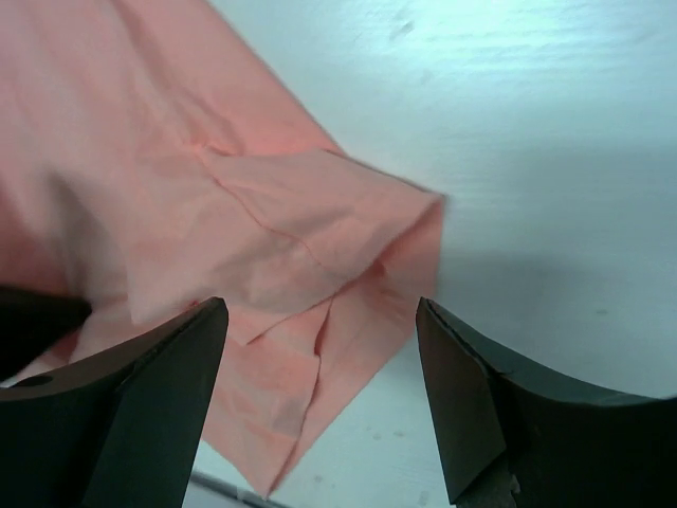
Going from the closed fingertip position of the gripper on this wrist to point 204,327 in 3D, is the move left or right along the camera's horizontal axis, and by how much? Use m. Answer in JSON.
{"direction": "left", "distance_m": 0.034}

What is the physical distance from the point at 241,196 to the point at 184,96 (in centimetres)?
6.5

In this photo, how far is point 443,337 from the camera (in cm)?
11.3

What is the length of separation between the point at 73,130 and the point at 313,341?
0.22 meters

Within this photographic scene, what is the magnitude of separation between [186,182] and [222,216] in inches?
1.28

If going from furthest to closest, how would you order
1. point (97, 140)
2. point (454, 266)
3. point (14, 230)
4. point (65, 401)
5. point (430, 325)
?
point (14, 230)
point (97, 140)
point (454, 266)
point (430, 325)
point (65, 401)

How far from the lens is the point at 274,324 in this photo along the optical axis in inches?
10.63

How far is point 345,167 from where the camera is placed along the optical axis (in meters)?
0.21

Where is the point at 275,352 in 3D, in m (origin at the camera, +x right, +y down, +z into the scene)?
(-0.043, 0.062, 0.279)

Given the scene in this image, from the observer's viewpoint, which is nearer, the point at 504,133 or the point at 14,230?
the point at 504,133

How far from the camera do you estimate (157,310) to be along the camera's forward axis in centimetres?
29.1

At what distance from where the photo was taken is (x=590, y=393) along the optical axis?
0.224 ft

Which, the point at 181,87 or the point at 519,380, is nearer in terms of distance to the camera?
the point at 519,380

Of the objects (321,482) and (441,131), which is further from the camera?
(321,482)

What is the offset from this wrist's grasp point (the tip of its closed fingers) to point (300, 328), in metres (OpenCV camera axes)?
(-0.018, 0.026, 0.113)

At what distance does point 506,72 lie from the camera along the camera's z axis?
0.562 ft

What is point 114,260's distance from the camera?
0.31m

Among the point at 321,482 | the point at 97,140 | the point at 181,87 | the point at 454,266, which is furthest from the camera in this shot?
the point at 321,482

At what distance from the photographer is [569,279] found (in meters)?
0.19

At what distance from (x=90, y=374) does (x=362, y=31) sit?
0.580ft

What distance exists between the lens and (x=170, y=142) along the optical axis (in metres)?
0.25

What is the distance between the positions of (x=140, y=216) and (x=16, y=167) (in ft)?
0.42

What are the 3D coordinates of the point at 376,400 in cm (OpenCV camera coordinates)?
(2.3, 8.8, 25.9)

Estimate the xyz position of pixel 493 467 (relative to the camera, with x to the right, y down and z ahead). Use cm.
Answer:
(2.9, 3.9, 7.7)

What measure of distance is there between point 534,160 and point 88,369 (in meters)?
0.18

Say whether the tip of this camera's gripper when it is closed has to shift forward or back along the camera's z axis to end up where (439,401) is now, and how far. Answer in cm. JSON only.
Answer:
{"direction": "back", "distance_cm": 3.2}

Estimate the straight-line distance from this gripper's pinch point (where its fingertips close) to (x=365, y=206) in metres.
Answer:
0.08
